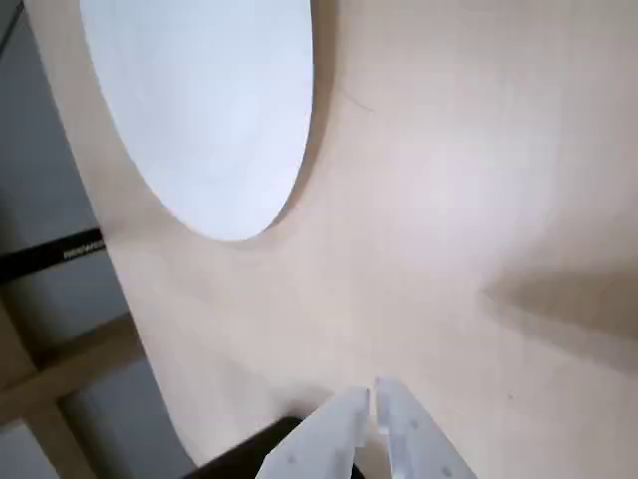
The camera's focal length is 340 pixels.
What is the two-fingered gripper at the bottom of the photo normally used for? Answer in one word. Grasping
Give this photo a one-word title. Tabletop
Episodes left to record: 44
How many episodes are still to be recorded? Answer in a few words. 44 episodes
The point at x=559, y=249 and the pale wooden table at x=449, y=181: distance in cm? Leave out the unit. 3.3
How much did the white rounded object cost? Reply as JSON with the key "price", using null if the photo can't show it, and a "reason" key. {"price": null, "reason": "The photo doesn't show what the white rounded object cost."}
